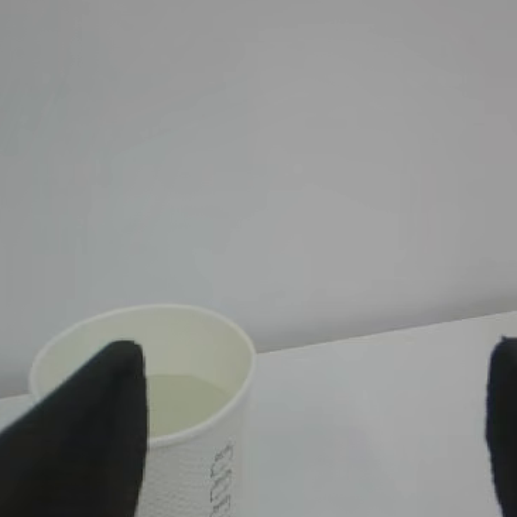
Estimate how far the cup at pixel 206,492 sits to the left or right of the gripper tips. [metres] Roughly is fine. Left 0.04 m.
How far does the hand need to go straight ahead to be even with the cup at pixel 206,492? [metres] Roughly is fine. Around 0.10 m.
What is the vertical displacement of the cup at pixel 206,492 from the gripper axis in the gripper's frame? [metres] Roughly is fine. Down 0.12 m.
